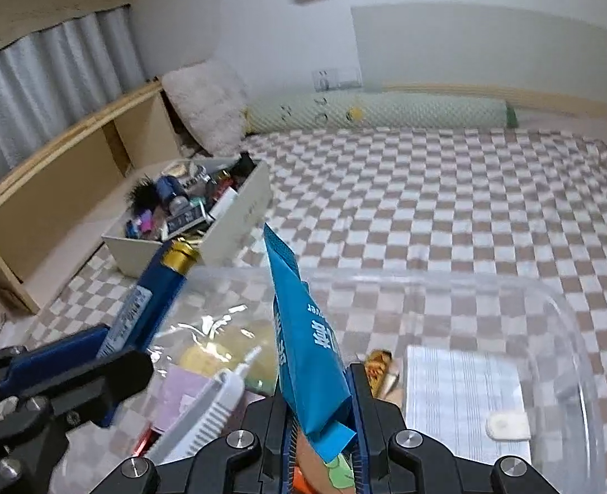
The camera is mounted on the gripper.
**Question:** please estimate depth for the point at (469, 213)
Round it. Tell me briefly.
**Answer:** The camera is separated from the point at (469, 213) by 0.62 meters.

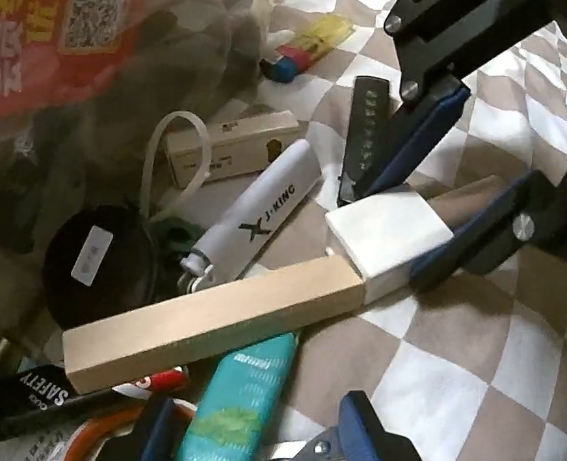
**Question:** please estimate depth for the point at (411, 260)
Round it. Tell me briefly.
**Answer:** The camera is separated from the point at (411, 260) by 0.14 meters.

